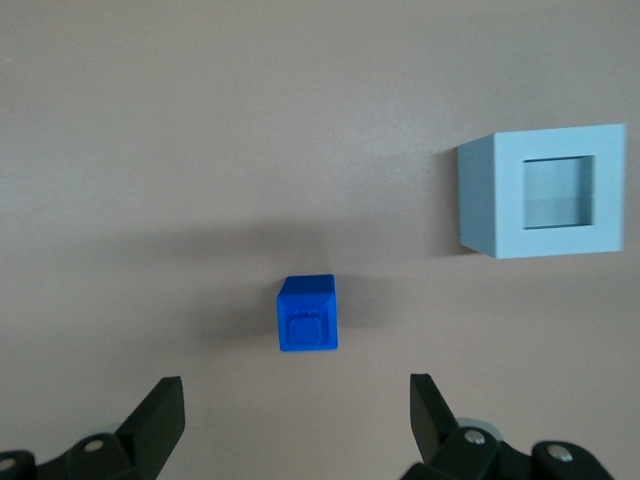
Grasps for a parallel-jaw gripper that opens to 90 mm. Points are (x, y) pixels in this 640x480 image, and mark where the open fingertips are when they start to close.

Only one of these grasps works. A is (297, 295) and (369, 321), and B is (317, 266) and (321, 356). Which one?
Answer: B

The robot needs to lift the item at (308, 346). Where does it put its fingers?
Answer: [[268, 312], [348, 310]]

